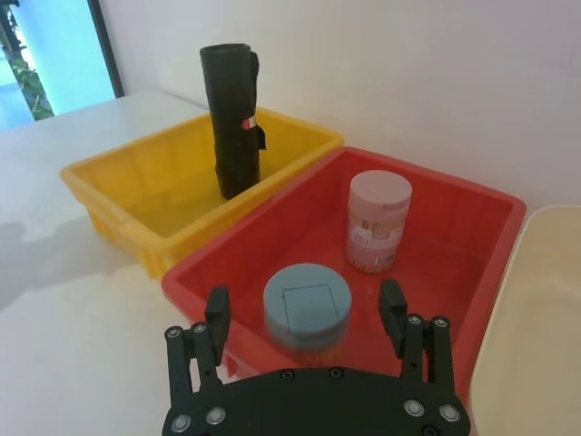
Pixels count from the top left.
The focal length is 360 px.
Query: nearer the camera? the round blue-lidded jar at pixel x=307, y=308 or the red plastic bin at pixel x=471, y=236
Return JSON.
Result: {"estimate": "round blue-lidded jar"}
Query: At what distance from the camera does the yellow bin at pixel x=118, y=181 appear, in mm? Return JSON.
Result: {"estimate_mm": 378}
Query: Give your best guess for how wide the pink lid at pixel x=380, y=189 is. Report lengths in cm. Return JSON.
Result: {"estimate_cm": 4.7}
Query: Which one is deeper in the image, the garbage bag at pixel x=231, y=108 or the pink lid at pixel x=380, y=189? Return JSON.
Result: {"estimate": "garbage bag"}
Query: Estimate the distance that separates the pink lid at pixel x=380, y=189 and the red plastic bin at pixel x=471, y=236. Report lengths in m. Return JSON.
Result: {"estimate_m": 0.110}
